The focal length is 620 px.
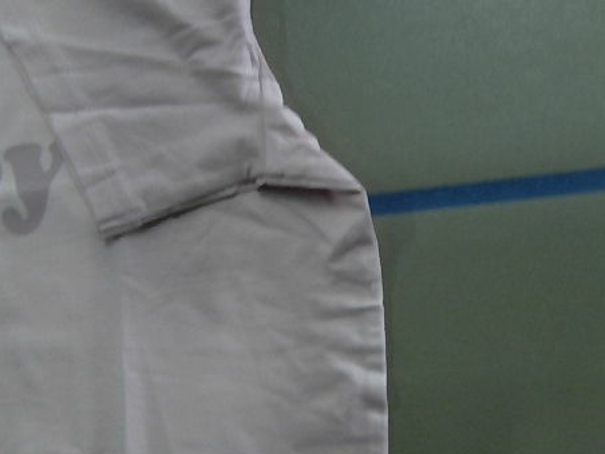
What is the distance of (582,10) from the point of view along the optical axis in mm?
257

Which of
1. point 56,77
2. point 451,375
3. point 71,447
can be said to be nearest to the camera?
point 451,375

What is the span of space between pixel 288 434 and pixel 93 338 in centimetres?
9.7

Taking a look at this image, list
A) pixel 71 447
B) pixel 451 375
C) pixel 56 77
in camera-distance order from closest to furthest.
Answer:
pixel 451 375 < pixel 71 447 < pixel 56 77

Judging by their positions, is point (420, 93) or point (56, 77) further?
point (56, 77)

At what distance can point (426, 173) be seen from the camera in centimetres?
26.4

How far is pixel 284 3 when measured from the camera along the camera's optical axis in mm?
286

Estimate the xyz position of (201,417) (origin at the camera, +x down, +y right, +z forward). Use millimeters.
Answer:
(82, -43, 272)

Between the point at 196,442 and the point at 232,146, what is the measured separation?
0.423ft

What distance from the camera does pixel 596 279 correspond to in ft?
0.804

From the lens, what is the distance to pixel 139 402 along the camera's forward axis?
276 millimetres

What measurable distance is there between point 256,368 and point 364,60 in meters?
0.144

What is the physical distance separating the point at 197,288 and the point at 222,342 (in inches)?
1.02

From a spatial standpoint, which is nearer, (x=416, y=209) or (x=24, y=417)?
(x=416, y=209)

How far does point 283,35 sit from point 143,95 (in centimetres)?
7.0

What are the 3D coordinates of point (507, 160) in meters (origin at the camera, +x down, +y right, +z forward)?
(-0.029, 0.087, 0.257)

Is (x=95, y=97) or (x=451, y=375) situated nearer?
(x=451, y=375)

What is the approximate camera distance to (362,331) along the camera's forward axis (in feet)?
0.862

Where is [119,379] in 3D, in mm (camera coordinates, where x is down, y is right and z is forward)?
(67, -79, 278)

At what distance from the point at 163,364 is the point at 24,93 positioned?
0.146 meters

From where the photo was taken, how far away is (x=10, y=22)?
0.311 meters

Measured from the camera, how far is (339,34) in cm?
27.9

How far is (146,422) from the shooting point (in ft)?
0.903
